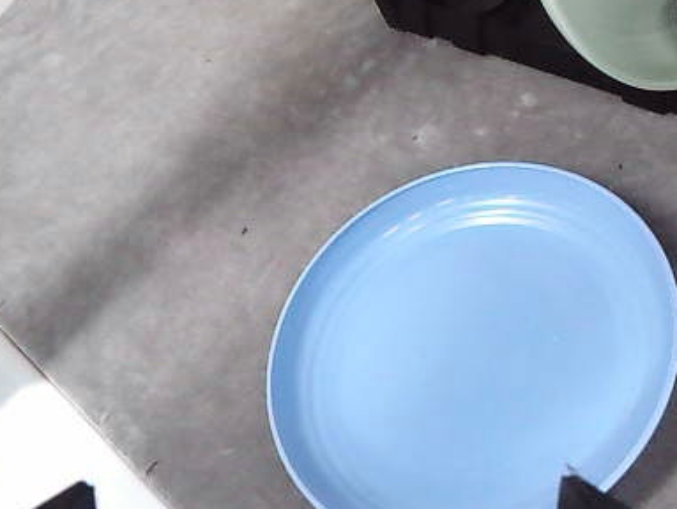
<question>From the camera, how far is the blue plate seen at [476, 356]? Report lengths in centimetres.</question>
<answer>38 cm.</answer>
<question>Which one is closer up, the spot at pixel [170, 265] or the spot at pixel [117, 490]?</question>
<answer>The spot at pixel [117, 490].</answer>
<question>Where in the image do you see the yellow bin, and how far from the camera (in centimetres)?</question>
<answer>No yellow bin in this image.</answer>
